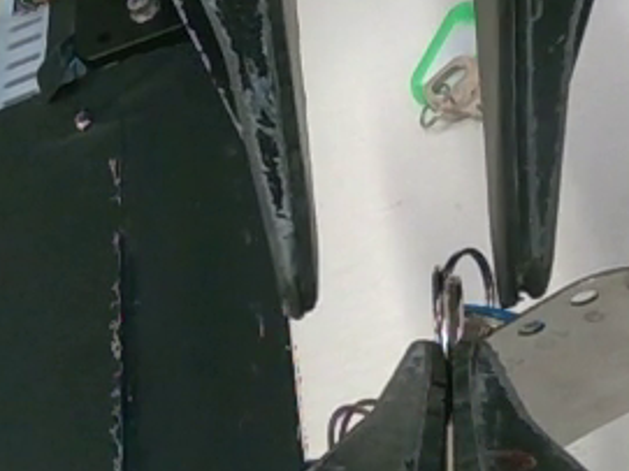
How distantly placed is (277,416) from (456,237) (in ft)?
0.27

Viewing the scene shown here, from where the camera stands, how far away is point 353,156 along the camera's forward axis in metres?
0.36

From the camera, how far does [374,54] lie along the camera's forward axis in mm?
381

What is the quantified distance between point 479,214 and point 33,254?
175 mm

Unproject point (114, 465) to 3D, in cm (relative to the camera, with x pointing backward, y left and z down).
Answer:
(-33.4, 6.2, 7.4)

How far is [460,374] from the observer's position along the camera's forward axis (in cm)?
12.5

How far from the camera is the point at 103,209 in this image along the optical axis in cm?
39.6

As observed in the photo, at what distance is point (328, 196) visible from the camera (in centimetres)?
35.6

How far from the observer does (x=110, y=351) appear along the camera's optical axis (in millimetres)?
360

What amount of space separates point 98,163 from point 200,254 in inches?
2.81

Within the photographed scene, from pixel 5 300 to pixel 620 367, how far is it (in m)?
0.29

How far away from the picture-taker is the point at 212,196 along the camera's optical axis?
0.38m

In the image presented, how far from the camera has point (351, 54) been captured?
0.39 meters

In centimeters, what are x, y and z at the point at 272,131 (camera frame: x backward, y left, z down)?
(-14.5, 0.5, -1.5)

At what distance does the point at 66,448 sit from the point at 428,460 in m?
0.27

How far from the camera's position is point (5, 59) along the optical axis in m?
0.47

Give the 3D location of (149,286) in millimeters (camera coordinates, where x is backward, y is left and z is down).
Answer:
(-367, 56, 18)

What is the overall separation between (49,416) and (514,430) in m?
0.28
